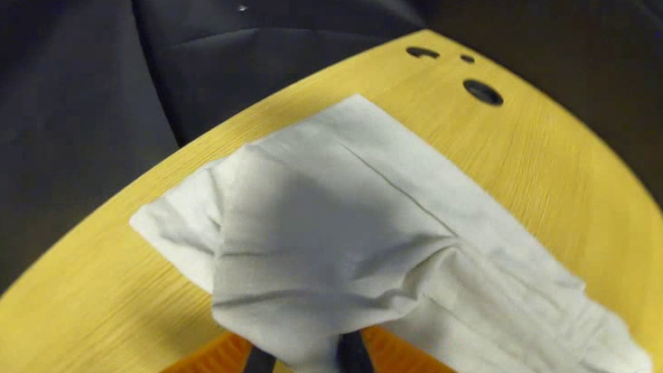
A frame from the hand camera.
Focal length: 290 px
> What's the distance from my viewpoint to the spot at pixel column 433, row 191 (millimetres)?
190
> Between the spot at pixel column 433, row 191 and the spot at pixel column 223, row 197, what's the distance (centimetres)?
14
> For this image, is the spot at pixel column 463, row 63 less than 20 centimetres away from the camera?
No.
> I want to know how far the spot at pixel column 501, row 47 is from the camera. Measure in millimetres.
340
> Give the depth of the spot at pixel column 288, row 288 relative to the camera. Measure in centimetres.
13
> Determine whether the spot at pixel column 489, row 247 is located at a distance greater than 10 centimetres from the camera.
Yes.
